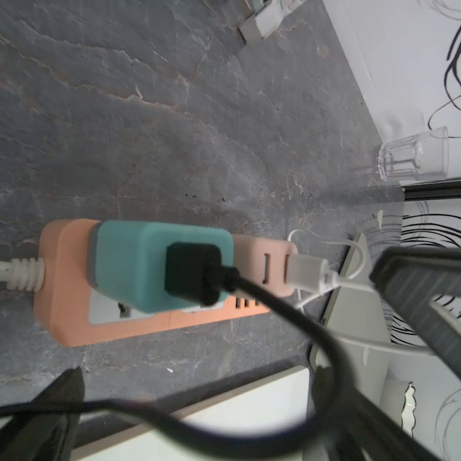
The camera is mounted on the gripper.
Gripper-view vertical move to the teal adapter = up
distance camera to the teal adapter = 77 mm
the teal adapter horizontal offset from tool tip = left: 19 mm
